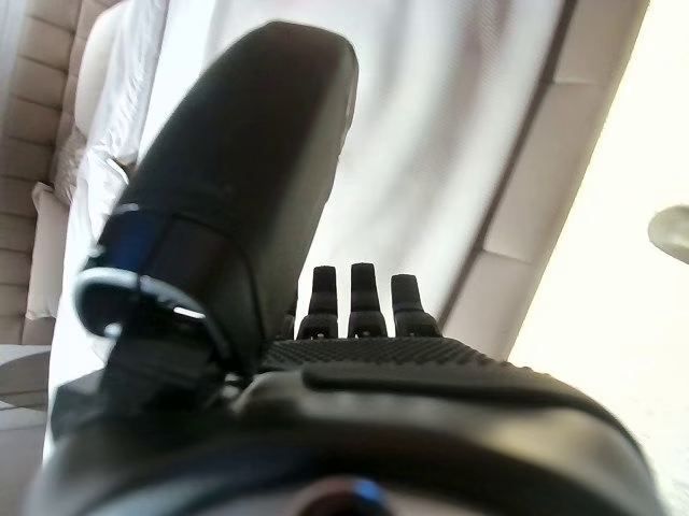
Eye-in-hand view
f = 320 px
Seen from the camera, of point column 19, row 255 and point column 223, row 148 the further one is point column 19, row 255.
Point column 586, row 109 lies at roughly 40cm from the camera.
Depth-wise, of point column 194, row 120 and point column 435, row 123, the nearer is point column 194, row 120.
Depth comparison of point column 159, row 261 and point column 586, row 126: the farther is point column 586, row 126.
Measured in 3D, the distance from point column 586, row 109 to point column 19, row 255 is 234cm.
The vector from point column 586, row 126 to point column 159, row 261 has a length of 52cm.
